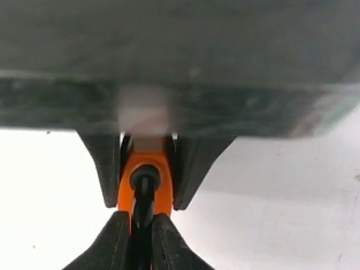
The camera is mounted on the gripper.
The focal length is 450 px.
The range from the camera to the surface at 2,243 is 24.0 cm.
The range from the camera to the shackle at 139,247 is 13.9 cm.
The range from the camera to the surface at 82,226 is 24.1 cm.
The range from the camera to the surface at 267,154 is 24.0 cm.
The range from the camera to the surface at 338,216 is 24.9 cm.
